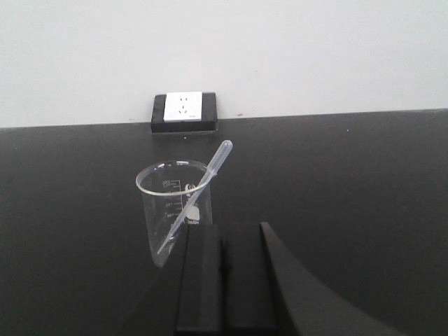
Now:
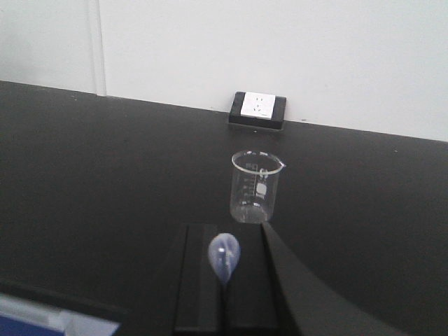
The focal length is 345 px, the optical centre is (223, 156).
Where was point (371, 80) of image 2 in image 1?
[305, 57]
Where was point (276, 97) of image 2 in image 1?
[203, 94]
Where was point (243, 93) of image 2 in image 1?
[164, 95]
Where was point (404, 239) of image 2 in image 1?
[393, 240]
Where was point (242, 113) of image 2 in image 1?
[166, 119]
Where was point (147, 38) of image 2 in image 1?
[30, 48]
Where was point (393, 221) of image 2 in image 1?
[372, 218]
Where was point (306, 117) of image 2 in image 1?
[242, 111]
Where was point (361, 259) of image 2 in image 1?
[347, 288]
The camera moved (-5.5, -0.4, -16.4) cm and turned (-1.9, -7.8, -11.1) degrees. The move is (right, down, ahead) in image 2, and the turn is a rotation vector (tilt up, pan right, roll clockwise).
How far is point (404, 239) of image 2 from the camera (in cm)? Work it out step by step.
Match in image 1: (393, 240)
Lens distortion: small
With the camera's turn undone = (393, 240) rotated by (1.9, 7.8, 11.1) degrees = (433, 272)
Shift in y = 272 - 239 = 33 px
Pixels from centre = 272 - 156 = 116 px
Depth = (focal length * move down - pixels from centre * move ahead) / shift = (345 * (-0.4) - 116 * (-16.4)) / 33 = (-138 - (-1902.4)) / 33 = 1764.4 / 33 = 53.5 cm
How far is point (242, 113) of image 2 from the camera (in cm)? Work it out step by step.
Match in image 1: (166, 119)
Lens distortion: small
With the camera's turn undone = (166, 119) rotated by (1.9, 7.8, 11.1) degrees = (222, 102)
Shift in x = 222 - 242 = -20 px
Pixels from centre = 222 - 223 = -1 px
Depth = (focal length * move right - pixels from centre * move ahead) / shift = (345 * (-5.5) - (-1) * (-16.4)) / (-20) = (-1897.5 - 16.4) / (-20) = -1913.9 / (-20) = 95.7 cm
